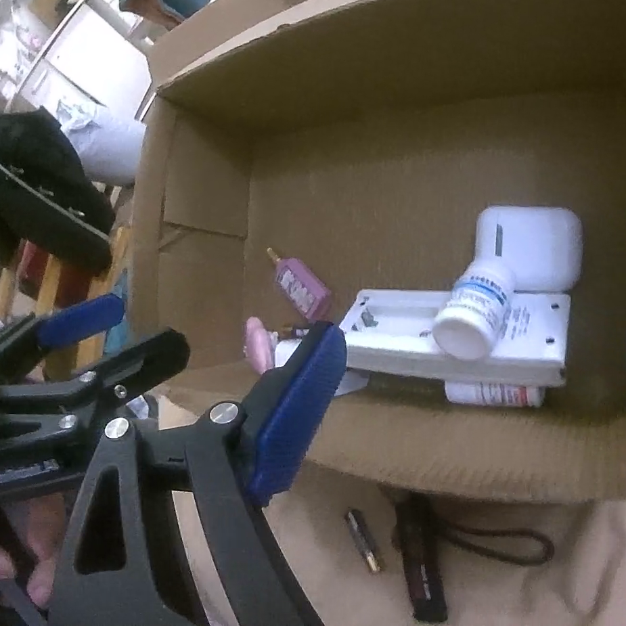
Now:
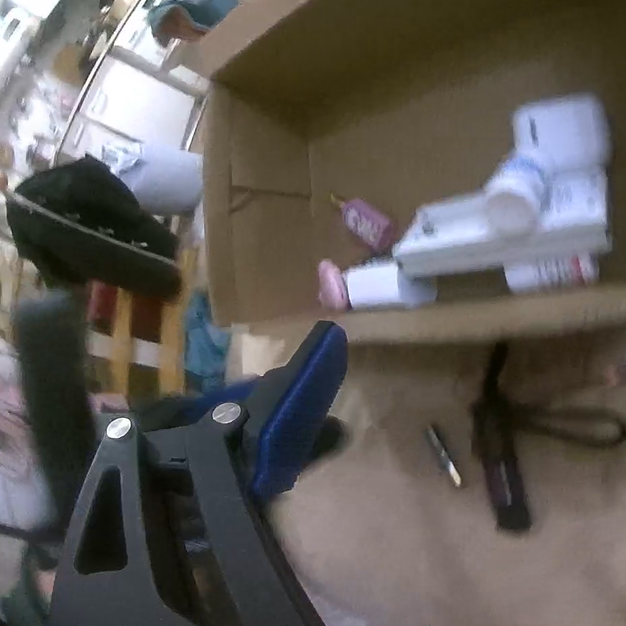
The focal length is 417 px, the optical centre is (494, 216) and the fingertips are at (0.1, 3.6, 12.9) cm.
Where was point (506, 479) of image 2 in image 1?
[426, 578]
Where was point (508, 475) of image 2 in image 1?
[428, 575]
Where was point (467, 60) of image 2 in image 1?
[440, 129]
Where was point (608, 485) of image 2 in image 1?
[526, 596]
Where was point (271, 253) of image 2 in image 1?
[197, 295]
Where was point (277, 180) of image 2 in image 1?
[212, 218]
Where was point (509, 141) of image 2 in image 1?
[471, 241]
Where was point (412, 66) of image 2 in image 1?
[379, 120]
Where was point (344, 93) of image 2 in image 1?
[299, 132]
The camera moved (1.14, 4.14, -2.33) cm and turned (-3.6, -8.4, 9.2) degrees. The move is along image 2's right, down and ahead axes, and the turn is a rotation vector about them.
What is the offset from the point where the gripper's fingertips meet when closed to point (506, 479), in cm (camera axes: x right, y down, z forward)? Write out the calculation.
Match in image 1: (426, 578)
Lens distortion: too large to triangulate
Depth ≈ 18.9 cm
Right of the camera ≈ 0.7 cm
Down from the camera ≈ 13.9 cm
From the fingertips = (right, down, depth) − fingertips = (0.7, 13.9, 18.9) − (0.1, 3.6, 12.9) = (0.6, 10.3, 6.0) cm
Is that point where the fingertips would close? no
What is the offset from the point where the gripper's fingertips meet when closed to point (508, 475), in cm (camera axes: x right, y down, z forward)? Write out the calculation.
Match in image 1: (428, 575)
Lens distortion: too large to triangulate
Depth ≈ 18.9 cm
Right of the camera ≈ 0.8 cm
Down from the camera ≈ 13.6 cm
From the fingertips = (right, down, depth) − fingertips = (0.8, 13.6, 18.9) − (0.1, 3.6, 12.9) = (0.7, 10.0, 6.0) cm
Is that point where the fingertips would close? no
